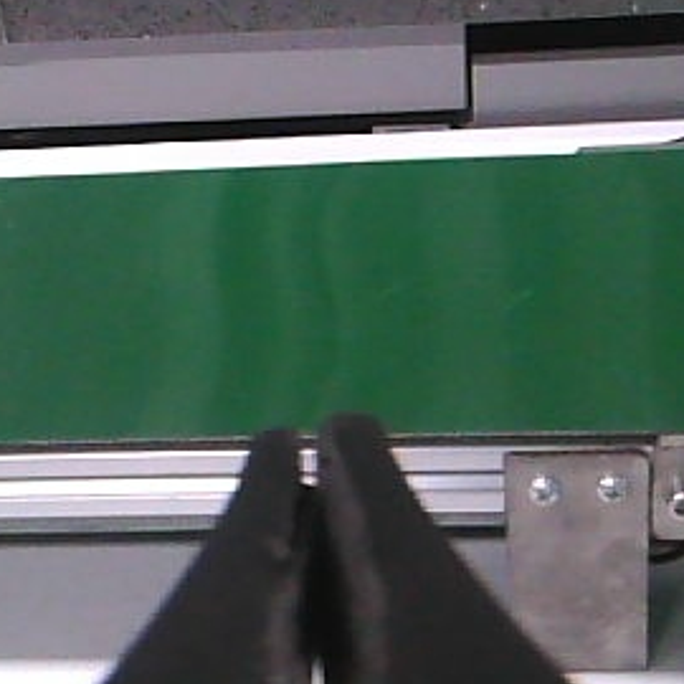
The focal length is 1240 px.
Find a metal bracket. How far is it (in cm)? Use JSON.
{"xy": [573, 505], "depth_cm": 27.1}
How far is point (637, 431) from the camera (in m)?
0.270
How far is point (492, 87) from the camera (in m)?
0.540
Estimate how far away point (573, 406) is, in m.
0.279
